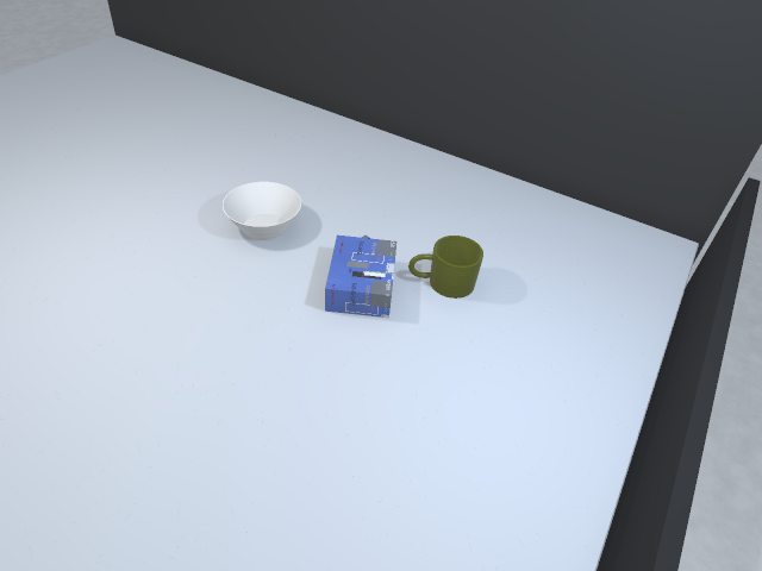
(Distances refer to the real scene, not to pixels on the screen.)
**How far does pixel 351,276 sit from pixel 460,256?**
8in

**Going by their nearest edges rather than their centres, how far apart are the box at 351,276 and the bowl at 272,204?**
4in

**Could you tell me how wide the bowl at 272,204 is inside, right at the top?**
6in

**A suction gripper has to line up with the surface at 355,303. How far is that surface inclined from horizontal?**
90°

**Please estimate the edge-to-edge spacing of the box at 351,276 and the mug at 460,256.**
1in

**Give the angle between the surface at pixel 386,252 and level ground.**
0°

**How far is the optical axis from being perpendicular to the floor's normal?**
43°

